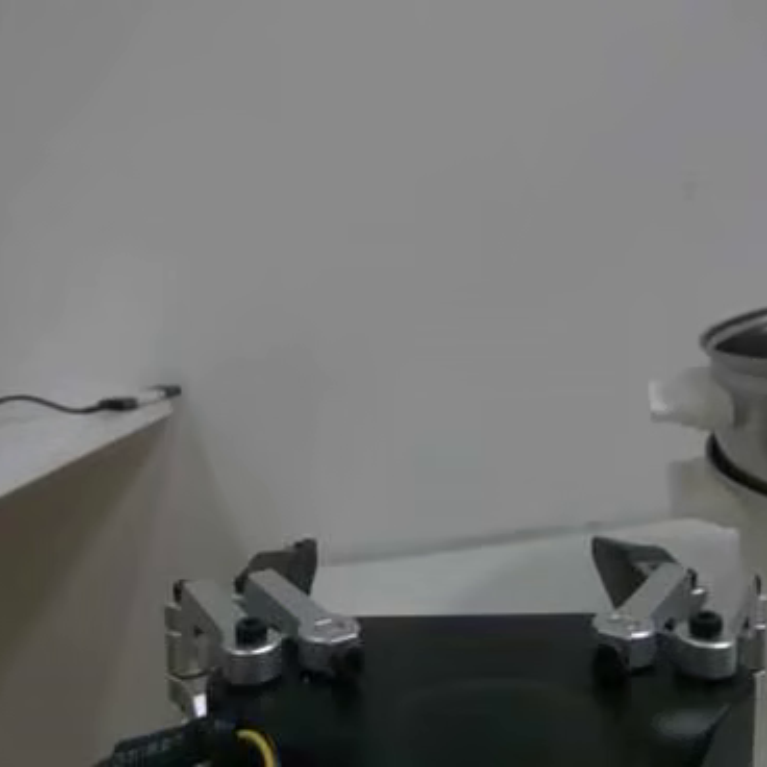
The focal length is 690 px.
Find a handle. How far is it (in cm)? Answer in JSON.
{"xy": [690, 401], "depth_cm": 39.5}
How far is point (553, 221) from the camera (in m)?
0.667
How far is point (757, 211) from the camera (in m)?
0.640
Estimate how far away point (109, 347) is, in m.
0.752
